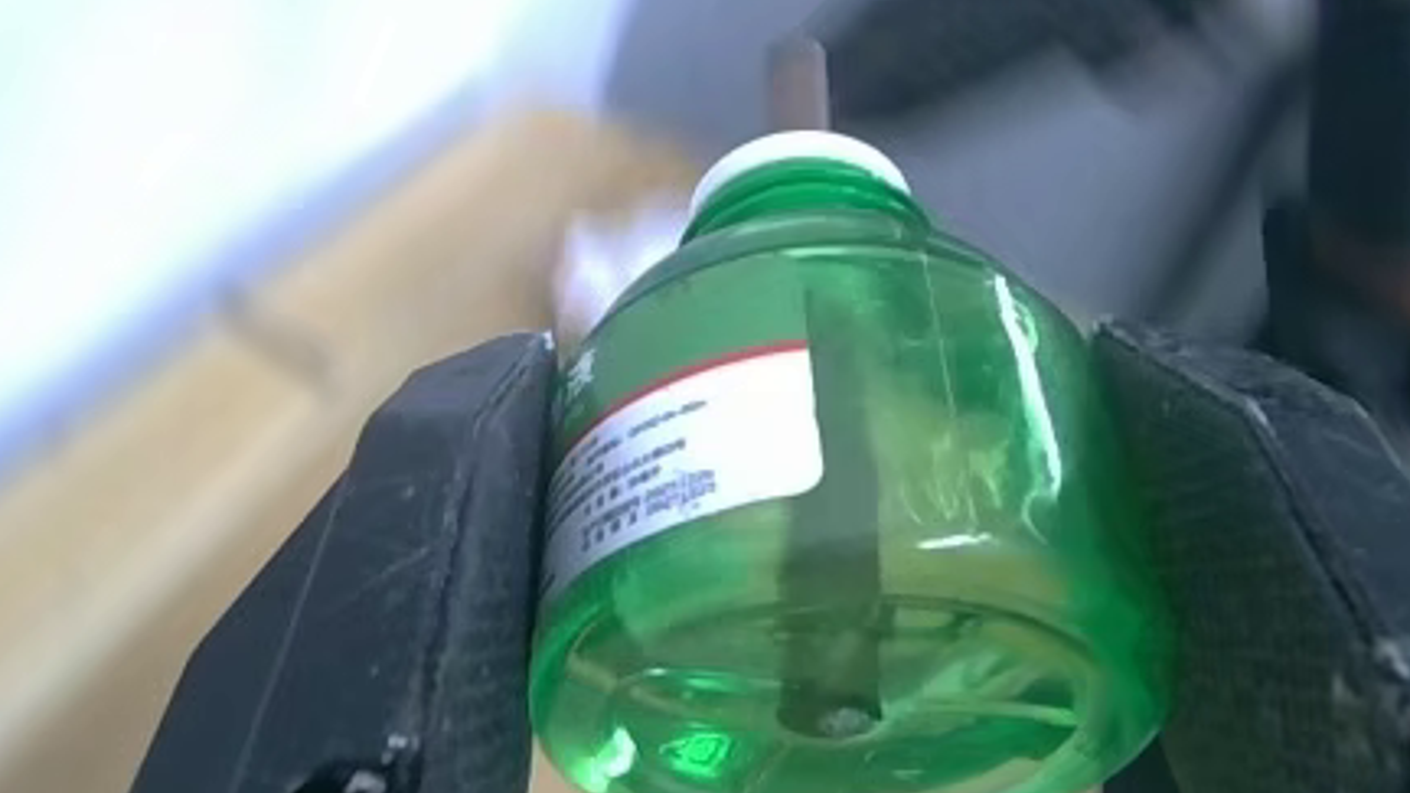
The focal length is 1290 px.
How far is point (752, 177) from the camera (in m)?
0.108
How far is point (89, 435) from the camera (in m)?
0.365
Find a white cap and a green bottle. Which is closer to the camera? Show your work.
White cap: at (791, 145), depth ≈ 11.2 cm
Green bottle: at (846, 605), depth ≈ 7.2 cm
Compare the depths: 7.2 < 11.2
Answer: green bottle
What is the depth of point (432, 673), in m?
0.061
